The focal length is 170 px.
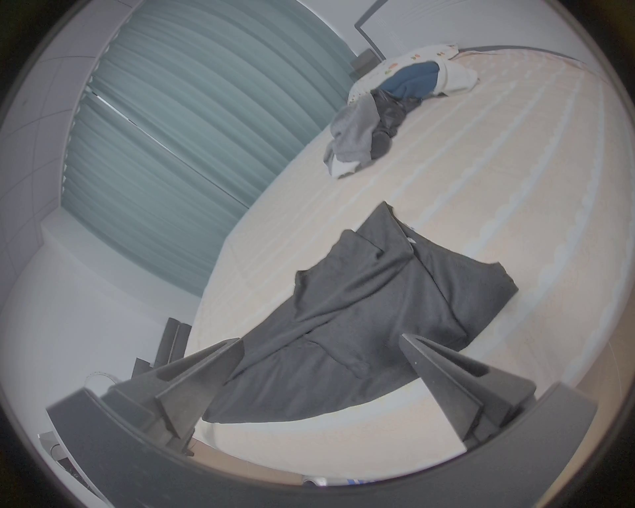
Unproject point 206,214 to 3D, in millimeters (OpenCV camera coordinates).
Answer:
(-1115, -403, 1525)

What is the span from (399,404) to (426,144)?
0.40 m

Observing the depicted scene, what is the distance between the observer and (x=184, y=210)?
143.5 centimetres

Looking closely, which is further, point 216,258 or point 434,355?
point 216,258

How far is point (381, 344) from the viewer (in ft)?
0.49

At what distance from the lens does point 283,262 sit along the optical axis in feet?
1.34

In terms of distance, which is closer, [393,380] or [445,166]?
[393,380]

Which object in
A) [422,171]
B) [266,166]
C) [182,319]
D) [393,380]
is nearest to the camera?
[393,380]

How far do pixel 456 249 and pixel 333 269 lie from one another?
0.16 meters

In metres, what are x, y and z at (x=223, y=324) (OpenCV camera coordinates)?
(-0.308, 0.229, 0.495)

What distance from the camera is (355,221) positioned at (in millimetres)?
294

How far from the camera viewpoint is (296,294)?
271 millimetres

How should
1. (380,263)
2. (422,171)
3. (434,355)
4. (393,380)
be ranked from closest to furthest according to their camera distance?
1. (434,355)
2. (393,380)
3. (380,263)
4. (422,171)

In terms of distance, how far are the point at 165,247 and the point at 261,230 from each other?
1.80 meters

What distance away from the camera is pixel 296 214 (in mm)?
503

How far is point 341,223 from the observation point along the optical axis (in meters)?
0.32

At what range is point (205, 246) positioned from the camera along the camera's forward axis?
1.73 meters

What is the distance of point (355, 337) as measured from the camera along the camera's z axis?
0.565ft

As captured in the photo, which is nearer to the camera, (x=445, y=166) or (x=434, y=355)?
(x=434, y=355)

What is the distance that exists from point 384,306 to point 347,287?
48 millimetres

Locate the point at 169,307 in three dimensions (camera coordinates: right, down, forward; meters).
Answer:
(-1.913, 0.690, 1.739)

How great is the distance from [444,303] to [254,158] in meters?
1.63

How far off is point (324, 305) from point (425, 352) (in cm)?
16.0
